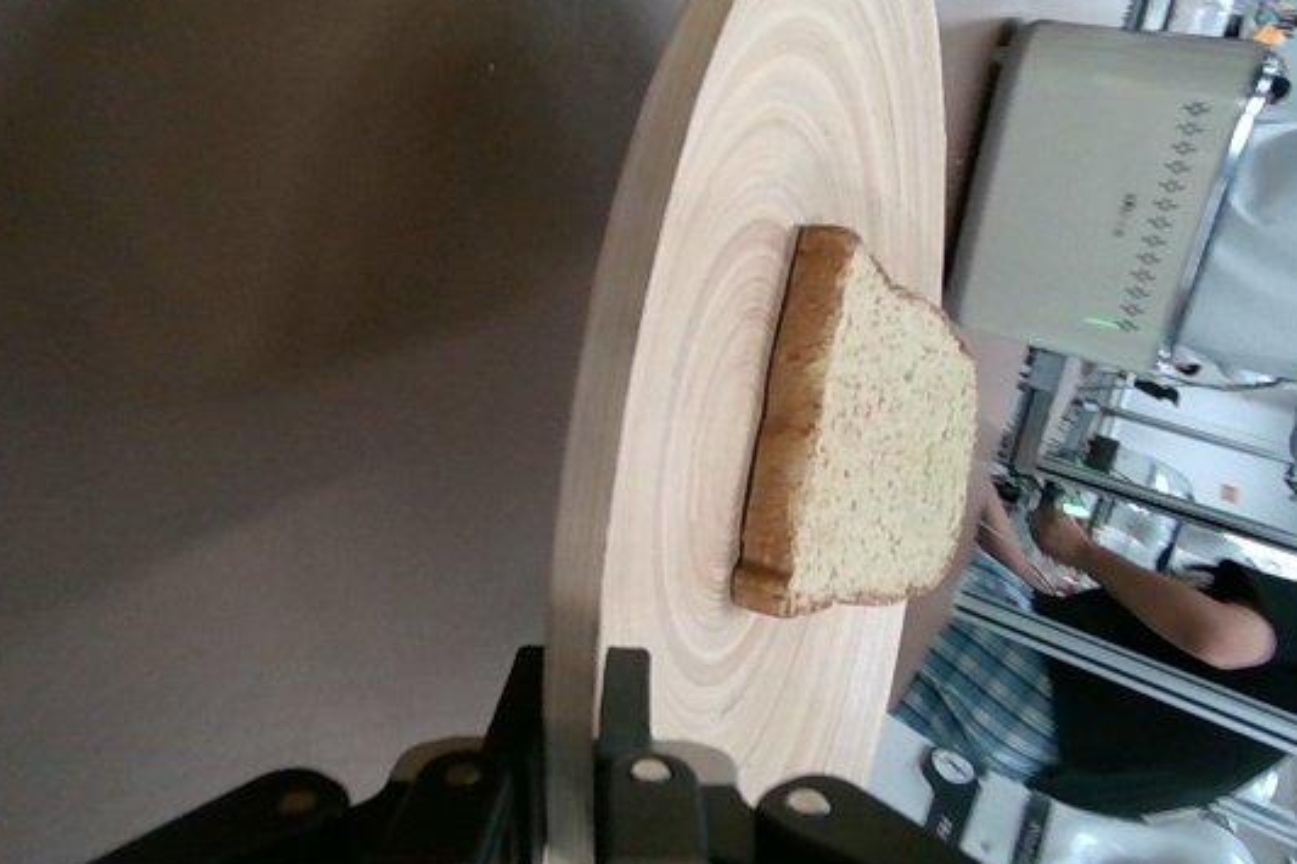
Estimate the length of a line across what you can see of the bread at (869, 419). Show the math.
Physical size ≈ 9.1 cm
Edges: (839, 601), (893, 284)
Apparent size = √((893 − 839)² + (601 − 284)²) = 322 px
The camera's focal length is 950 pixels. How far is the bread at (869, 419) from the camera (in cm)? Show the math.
Depth = focal length × physical size / apparent size = 950 × 9.1 / 322 = 26.8 cm
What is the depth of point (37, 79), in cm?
15.5
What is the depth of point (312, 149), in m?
0.21
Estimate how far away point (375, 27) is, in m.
0.21
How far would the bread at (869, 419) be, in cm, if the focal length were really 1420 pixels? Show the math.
Depth = focal length × physical size / apparent size = 1420 × 9.1 / 322 = 40.1 cm
